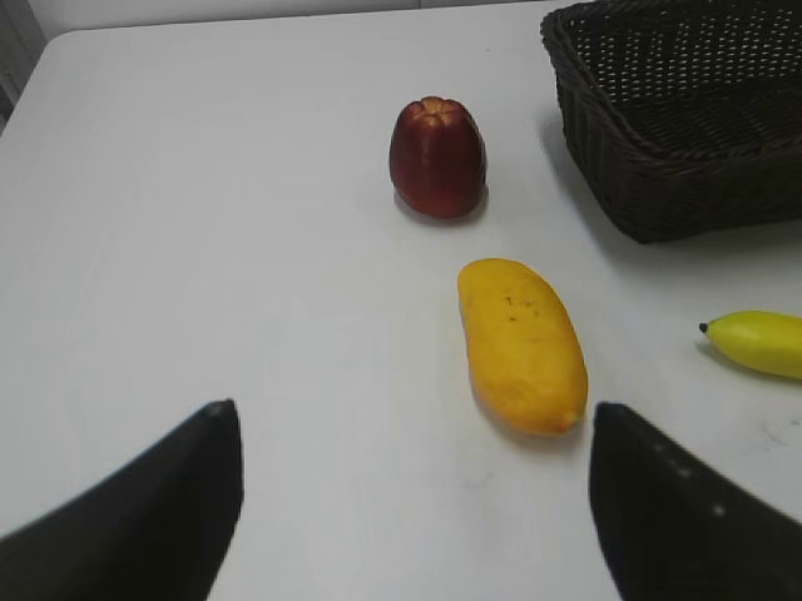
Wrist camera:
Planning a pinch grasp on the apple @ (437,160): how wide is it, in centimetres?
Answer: 7.2
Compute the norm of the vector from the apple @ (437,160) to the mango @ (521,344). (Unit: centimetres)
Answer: 16.7
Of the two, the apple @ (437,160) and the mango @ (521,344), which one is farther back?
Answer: apple
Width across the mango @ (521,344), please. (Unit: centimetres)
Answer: 6.3
